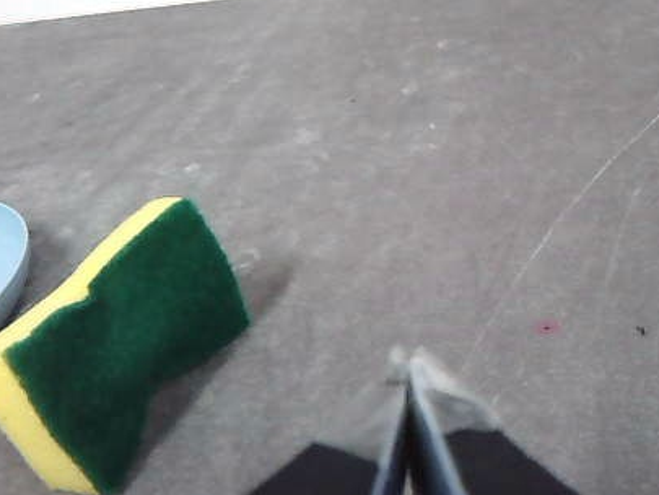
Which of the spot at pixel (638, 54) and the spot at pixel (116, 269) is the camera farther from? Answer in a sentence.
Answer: It would be the spot at pixel (638, 54).
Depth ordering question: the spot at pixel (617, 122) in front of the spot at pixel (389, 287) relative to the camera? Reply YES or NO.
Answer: NO
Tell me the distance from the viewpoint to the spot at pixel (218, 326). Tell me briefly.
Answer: Estimated at 12.8 inches.
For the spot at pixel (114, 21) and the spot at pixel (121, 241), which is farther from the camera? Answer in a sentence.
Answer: I'd go with the spot at pixel (114, 21).
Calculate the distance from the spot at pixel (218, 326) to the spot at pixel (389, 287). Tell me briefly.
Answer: Looks like 3.1 inches.
